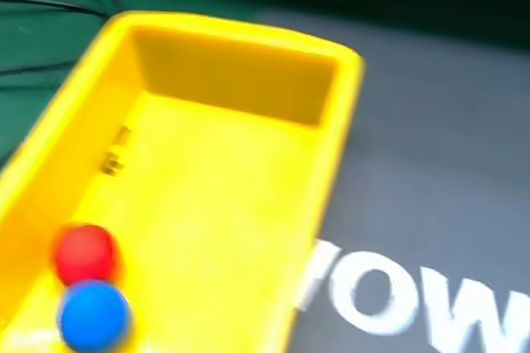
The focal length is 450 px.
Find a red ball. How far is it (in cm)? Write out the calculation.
Position in the image: (87, 253)
Endpoints: (53, 255), (116, 255)
Span in pixels = 116 − 53 = 63 px
True span ≈ 3.1 cm
Depth = focal length × true span / span in pixels = 450 × 3.1 / 63 = 22.1 cm
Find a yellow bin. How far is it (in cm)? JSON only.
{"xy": [201, 32], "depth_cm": 25.4}
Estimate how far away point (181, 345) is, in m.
0.222
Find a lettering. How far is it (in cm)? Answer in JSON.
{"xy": [435, 311], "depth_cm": 22.8}
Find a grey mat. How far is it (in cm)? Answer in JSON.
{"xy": [488, 148], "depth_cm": 27.3}
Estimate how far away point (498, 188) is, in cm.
25.9
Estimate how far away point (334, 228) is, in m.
0.254
